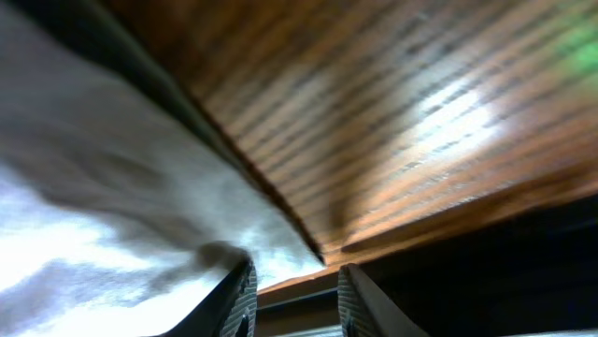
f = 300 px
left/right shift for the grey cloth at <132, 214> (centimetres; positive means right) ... -3.6
